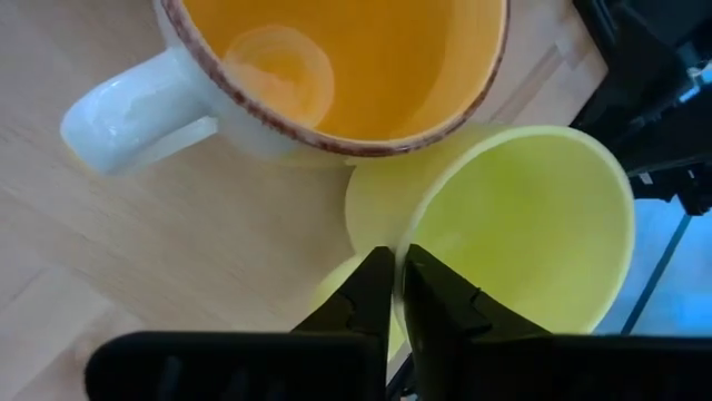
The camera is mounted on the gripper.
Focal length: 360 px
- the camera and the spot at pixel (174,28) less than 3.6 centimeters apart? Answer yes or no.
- no
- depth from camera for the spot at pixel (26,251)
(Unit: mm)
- 139 millimeters
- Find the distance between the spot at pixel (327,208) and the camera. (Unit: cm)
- 19 centimeters
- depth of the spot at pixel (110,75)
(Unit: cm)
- 15 centimeters
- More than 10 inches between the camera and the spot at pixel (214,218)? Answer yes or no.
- no
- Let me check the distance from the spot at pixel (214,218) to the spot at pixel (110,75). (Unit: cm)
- 7 centimeters
